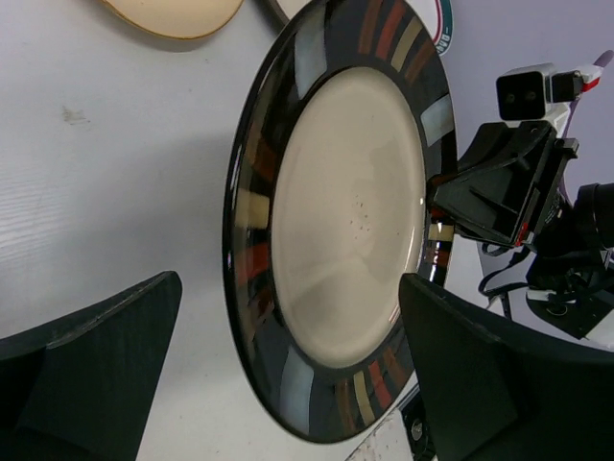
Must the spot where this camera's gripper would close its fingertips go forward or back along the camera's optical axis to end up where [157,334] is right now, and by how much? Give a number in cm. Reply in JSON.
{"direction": "back", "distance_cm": 2.2}

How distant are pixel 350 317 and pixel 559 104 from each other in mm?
262

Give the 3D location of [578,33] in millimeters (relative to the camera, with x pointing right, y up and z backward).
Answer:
(427, 315, -576)

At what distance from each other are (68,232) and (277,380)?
0.728 feet

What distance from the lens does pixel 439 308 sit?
0.104 meters

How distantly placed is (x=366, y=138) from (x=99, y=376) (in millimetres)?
160

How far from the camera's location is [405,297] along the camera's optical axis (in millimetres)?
138

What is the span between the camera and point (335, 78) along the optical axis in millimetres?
156

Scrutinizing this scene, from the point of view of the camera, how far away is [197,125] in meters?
0.353

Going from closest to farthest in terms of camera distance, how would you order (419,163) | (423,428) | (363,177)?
(363,177) → (419,163) → (423,428)

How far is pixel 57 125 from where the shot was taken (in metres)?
0.277

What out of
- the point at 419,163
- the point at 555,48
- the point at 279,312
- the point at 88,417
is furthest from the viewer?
the point at 555,48

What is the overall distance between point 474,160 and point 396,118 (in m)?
0.114

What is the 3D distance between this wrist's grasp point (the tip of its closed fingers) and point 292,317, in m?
0.022

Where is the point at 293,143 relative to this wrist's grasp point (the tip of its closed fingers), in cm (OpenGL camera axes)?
(0.2, 5.4, 0.0)

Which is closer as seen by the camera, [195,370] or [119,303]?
[119,303]

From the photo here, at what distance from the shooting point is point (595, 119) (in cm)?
59.2

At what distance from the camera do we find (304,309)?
0.567ft

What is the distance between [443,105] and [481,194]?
0.072 meters

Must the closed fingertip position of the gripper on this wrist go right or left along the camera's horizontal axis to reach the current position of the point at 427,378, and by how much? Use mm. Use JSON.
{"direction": "right", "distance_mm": 44}

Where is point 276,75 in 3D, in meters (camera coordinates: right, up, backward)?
(-0.008, 0.051, -0.118)

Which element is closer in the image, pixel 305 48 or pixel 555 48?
pixel 305 48

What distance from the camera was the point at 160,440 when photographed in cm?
31.2

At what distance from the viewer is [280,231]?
152mm

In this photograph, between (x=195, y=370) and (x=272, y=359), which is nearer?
(x=272, y=359)

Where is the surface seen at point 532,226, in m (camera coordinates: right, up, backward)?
(0.179, 0.008, -0.289)

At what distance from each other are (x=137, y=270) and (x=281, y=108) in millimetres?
236
